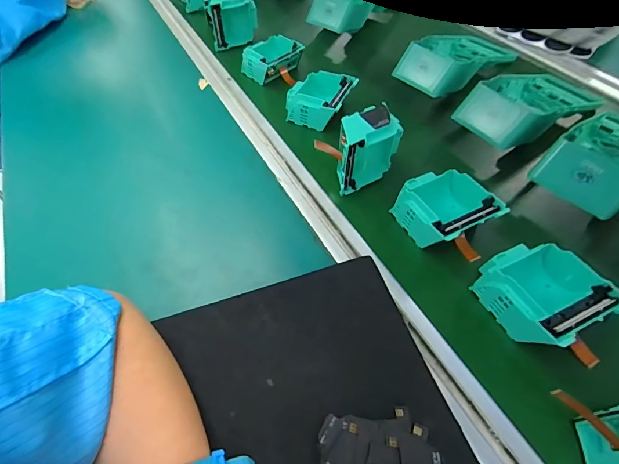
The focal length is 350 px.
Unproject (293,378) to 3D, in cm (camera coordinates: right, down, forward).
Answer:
(-1.3, 11.3, 27.1)

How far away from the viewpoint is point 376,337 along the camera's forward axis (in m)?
0.292

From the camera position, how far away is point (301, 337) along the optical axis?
0.290 metres

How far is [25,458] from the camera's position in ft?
0.493

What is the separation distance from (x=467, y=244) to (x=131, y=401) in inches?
12.56

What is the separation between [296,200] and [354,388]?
0.652 feet

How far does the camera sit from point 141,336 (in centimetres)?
22.7

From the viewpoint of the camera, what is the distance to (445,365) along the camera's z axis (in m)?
0.290

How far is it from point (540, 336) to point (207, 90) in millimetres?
492

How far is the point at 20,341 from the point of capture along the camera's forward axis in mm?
171

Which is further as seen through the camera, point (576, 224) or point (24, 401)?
point (576, 224)

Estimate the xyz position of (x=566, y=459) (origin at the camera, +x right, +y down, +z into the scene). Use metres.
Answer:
(0.178, 0.160, 0.266)

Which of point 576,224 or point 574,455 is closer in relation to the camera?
point 574,455

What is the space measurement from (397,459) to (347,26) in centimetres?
59.6

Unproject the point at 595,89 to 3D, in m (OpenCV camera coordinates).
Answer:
(0.385, -0.195, 0.520)

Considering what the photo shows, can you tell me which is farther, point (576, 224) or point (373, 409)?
point (576, 224)

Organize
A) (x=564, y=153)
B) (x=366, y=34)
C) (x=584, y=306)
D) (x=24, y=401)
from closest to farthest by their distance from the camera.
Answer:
(x=24, y=401) < (x=584, y=306) < (x=564, y=153) < (x=366, y=34)

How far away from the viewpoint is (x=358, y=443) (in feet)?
0.799

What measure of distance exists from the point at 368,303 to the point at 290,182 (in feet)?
0.550

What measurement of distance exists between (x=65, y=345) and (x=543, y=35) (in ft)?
2.340

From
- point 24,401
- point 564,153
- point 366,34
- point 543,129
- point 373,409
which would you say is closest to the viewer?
point 24,401

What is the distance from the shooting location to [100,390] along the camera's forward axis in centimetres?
19.4

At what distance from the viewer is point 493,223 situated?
0.393 meters
